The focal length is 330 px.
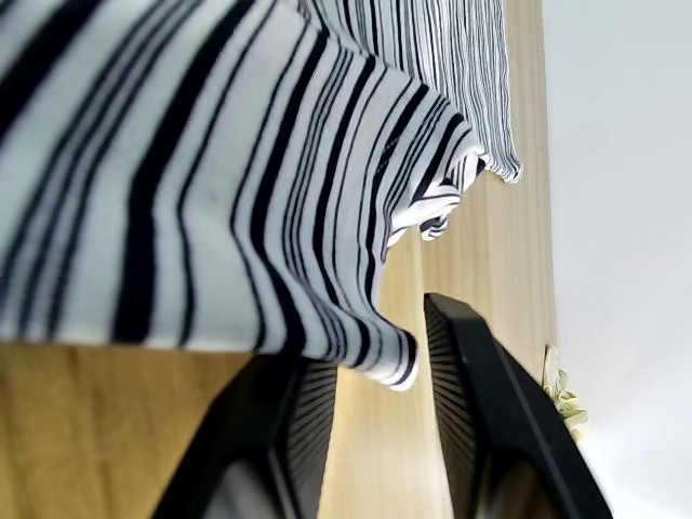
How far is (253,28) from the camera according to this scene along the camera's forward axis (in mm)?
83

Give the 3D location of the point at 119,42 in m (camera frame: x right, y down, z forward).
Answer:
(-0.046, -0.047, 0.064)

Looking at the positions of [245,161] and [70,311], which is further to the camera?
[245,161]

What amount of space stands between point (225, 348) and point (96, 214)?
3.5cm

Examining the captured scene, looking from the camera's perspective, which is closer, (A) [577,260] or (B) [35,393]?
(B) [35,393]

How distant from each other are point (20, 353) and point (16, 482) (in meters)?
0.025

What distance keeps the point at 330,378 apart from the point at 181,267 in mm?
41

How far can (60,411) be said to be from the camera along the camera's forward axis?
6.6 cm

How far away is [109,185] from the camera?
63 millimetres

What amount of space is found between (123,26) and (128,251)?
0.147 feet

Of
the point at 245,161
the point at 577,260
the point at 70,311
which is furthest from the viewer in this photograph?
the point at 577,260

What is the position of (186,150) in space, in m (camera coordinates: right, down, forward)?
(-0.037, -0.029, 0.074)

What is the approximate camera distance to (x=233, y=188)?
8.1 centimetres

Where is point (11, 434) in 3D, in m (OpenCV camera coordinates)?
(-0.065, 0.030, 0.061)

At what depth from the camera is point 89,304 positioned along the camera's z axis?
0.059 m

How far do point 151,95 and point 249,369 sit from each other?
6.1 cm

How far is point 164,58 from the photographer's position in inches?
2.75

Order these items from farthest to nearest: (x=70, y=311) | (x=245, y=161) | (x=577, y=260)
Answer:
1. (x=577, y=260)
2. (x=245, y=161)
3. (x=70, y=311)

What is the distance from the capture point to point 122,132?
6.6 cm

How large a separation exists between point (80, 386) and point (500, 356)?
3.44 inches

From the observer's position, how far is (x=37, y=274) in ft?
0.183

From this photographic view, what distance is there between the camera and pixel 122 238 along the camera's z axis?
63 millimetres
